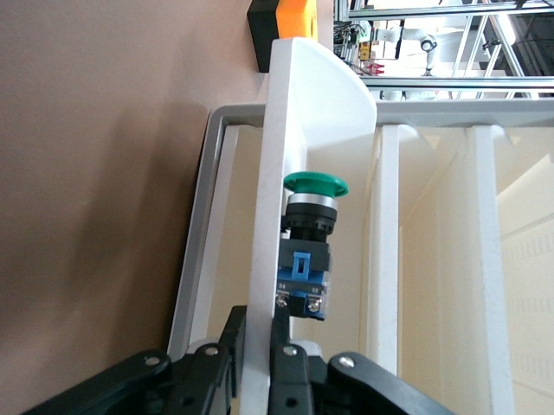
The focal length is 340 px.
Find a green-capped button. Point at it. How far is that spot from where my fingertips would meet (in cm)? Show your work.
Where the fingertips would meet: at (258, 337), depth ≈ 16.4 cm
Green-capped button: at (300, 181), depth ≈ 17.7 cm
Forward = object depth - fingertip depth = 17.7 - 16.4 = 1.3 cm
Right of the fingertips ≈ 2.1 cm
Down from the fingertips ≈ -7.8 cm
Total distance = sqrt(forward^2 + right^2 + down^2) = sqrt(1.3^2 + 2.1^2 + (-7.8)^2) = 8.2 cm
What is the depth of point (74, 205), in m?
0.158
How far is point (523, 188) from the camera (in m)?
0.279
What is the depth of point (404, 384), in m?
0.099
